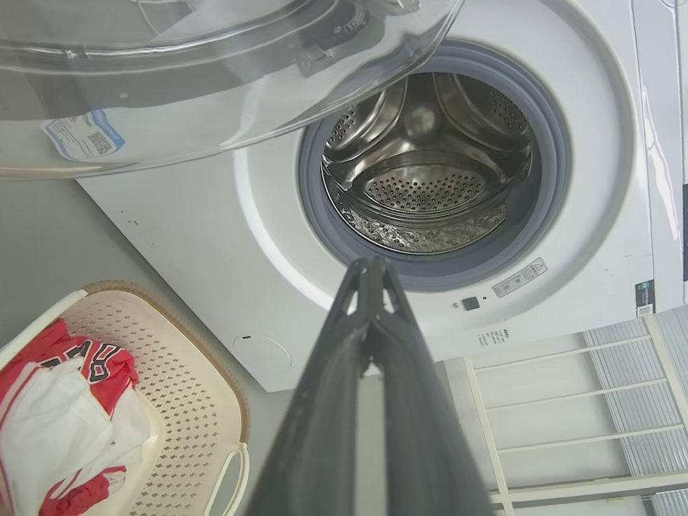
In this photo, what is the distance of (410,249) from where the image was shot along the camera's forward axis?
0.56m

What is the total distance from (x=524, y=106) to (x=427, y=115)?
41.5cm

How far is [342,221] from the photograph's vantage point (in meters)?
0.54

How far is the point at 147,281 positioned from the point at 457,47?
577 mm

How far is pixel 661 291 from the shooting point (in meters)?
0.44

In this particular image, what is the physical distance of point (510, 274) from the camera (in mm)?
495

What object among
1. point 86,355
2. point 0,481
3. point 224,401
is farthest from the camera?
point 224,401

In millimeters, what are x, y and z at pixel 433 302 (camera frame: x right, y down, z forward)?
(141, 70, 549)

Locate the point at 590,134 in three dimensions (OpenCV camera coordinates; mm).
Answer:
(281, -142, 369)

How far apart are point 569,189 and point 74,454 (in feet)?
2.12

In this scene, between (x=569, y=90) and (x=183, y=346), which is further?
(x=183, y=346)

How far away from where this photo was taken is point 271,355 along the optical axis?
0.67 meters

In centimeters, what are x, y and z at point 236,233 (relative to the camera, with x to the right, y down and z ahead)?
(-15.7, -3.6, 53.0)

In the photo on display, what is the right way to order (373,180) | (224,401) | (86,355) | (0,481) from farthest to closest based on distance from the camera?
(373,180)
(224,401)
(86,355)
(0,481)

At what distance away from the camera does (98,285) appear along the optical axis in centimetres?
39.8

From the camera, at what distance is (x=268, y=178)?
1.600 ft

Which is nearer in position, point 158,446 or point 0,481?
point 0,481

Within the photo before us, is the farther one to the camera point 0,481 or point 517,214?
point 517,214

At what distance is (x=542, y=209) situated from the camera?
430 millimetres

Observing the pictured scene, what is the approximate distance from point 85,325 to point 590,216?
64.3 cm

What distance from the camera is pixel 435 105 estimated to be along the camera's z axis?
74.7cm

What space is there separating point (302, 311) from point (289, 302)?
0.084 feet

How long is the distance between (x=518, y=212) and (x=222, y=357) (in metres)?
0.59
